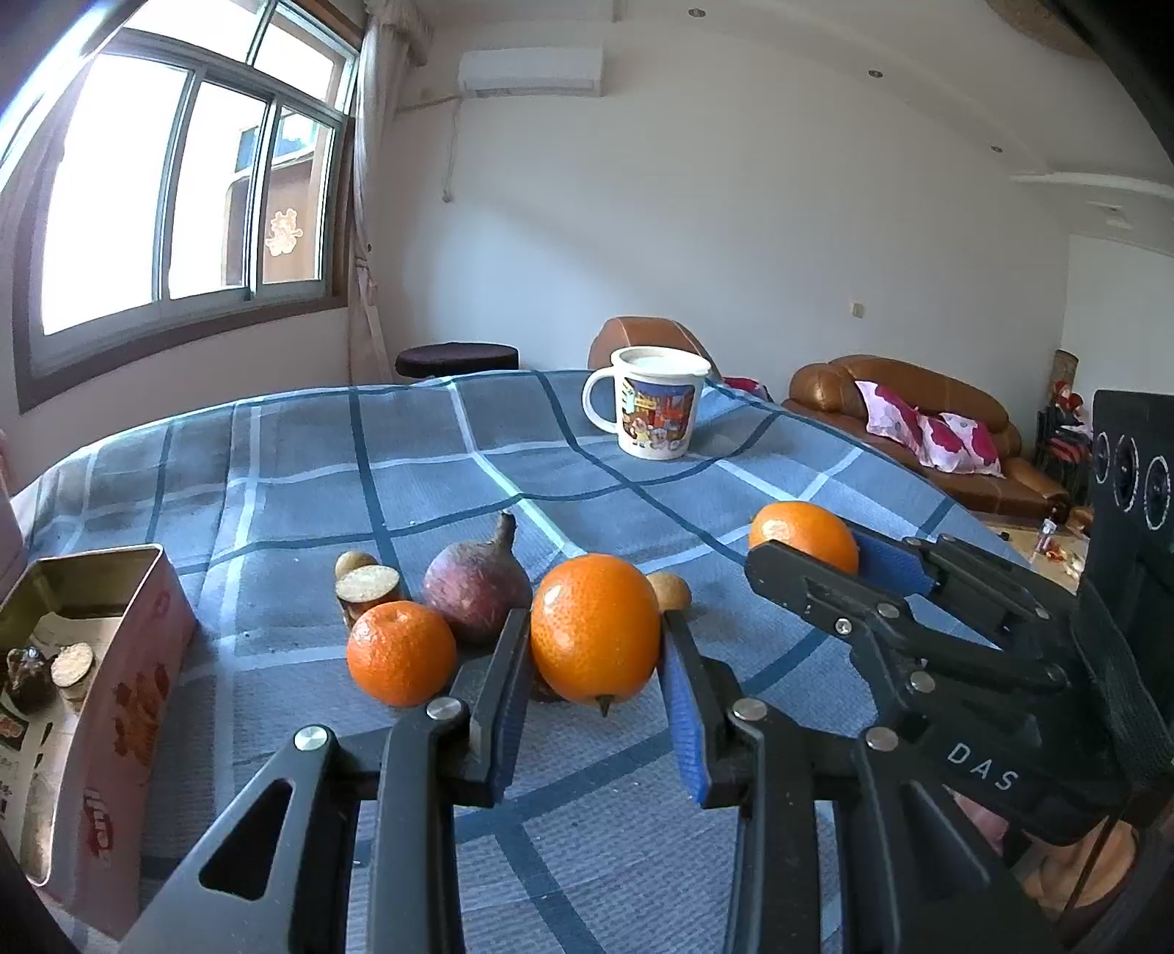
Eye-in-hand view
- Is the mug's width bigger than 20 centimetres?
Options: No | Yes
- No
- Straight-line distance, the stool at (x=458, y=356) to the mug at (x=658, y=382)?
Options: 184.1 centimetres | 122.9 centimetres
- 184.1 centimetres
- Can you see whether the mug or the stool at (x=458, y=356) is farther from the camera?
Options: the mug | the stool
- the stool
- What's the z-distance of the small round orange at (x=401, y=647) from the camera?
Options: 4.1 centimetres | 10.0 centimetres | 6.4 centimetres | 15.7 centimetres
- 15.7 centimetres
